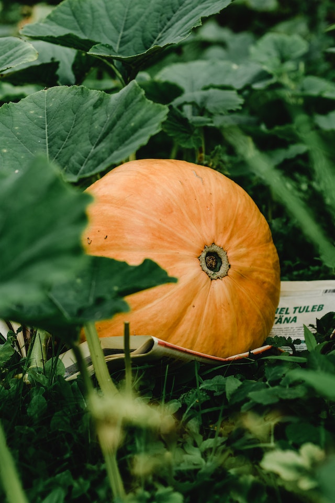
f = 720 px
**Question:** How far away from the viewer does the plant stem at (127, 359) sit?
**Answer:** 87.7 cm

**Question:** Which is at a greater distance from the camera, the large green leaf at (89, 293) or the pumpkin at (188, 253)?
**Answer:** The pumpkin

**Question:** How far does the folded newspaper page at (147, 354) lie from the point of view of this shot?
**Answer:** 102.2 cm

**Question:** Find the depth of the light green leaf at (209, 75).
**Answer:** 174.3 cm

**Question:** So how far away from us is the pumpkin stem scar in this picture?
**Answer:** 114.6 cm

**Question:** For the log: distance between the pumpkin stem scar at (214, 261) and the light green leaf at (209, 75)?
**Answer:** 74.5 cm

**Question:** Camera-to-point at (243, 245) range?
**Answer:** 118.3 cm

